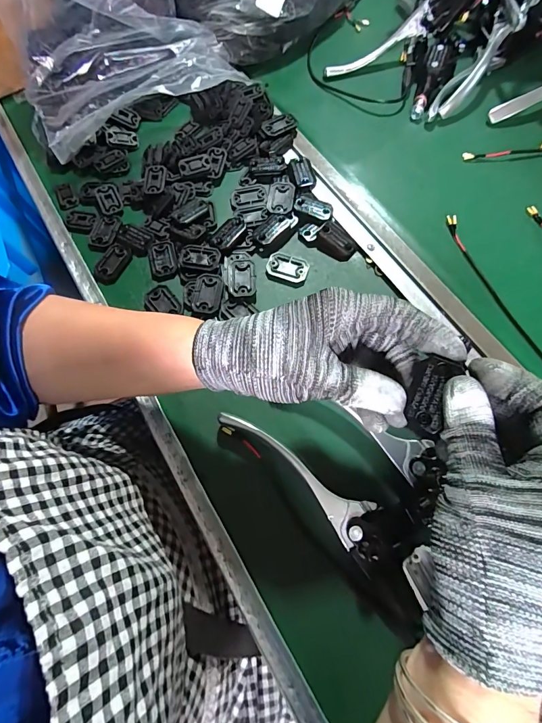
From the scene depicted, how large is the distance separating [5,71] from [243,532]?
614 millimetres

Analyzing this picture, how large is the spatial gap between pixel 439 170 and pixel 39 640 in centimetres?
49.7

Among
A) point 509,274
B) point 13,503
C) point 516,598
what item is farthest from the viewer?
point 509,274

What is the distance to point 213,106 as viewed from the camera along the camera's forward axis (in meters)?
0.43

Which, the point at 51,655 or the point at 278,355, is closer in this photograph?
the point at 51,655

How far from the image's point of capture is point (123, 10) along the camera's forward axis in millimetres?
383

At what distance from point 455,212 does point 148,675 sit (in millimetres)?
449

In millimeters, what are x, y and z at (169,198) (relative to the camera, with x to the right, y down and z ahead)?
(-110, -181, 402)

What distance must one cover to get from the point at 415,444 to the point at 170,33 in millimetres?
511

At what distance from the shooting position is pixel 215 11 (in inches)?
16.32

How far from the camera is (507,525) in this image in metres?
0.17

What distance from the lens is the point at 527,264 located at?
368 mm

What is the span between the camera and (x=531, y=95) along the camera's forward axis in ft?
1.34

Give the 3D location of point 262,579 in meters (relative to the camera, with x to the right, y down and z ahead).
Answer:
(-0.006, 0.166, 0.314)

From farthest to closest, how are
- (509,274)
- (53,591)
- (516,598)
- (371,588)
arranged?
(509,274)
(371,588)
(53,591)
(516,598)

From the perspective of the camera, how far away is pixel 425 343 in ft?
0.73

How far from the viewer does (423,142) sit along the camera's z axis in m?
0.42

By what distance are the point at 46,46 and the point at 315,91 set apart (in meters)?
0.32

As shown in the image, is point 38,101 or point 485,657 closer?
point 485,657

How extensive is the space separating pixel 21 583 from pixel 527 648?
0.20 meters

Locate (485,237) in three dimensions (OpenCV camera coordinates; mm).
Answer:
(225, -131, 381)

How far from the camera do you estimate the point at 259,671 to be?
1.289 feet

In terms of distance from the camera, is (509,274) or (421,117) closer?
(509,274)
